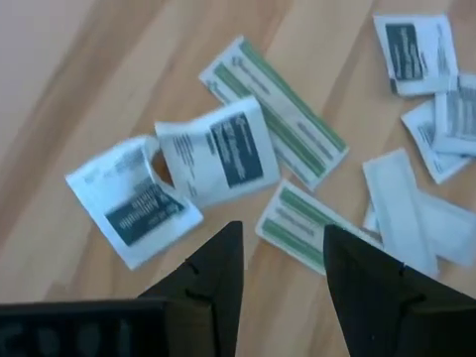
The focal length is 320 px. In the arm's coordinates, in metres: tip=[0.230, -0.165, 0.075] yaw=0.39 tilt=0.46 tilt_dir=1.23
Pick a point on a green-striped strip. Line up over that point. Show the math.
Green-striped strip: at (250, 53)
Spot straight below the gripper: (237, 215)
Offset right in the image ≈ 0.007 m
Offset up in the image ≈ 0.088 m
Image right, in the arm's axes = (cos(yaw), sin(yaw)) = (cos(0.39), sin(0.39)) = (0.925, 0.380)
Image up, in the arm's axes = (-sin(yaw), cos(yaw)) = (-0.380, 0.925)
Move = offset right × image right + offset up × image up = 0.007 × (0.925, 0.380) + 0.088 × (-0.380, 0.925) = (-0.027, 0.084) m
Target = tip + move = (0.230, -0.165) + (-0.027, 0.084) = (0.203, -0.081) m
Distance to move = √((-0.027)² + 0.084²) = 0.088 m
Lined up before the move (within 0.02 m)? 0.088 ≥ 0.02, so no
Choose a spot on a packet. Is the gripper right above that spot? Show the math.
Packet: at (142, 214)
Spot straight below the gripper: (237, 215)
Offset right in the image ≈ -0.049 m
Offset up in the image ≈ 0.002 m
Image right, in the arm's axes = (cos(yaw), sin(yaw)) = (cos(0.39), sin(0.39)) = (0.925, 0.380)
Image up, in the arm's axes = (-sin(yaw), cos(yaw)) = (-0.380, 0.925)
Move = offset right × image right + offset up × image up = -0.049 × (0.925, 0.380) + 0.002 × (-0.380, 0.925) = (-0.046, -0.017) m
Target = tip + move = (0.230, -0.165) + (-0.046, -0.017) = (0.184, -0.182) m
Distance to move = √((-0.046)² + (-0.017)²) = 0.049 m
Lined up (within 0.02 m)? 0.049 ≥ 0.02, so no
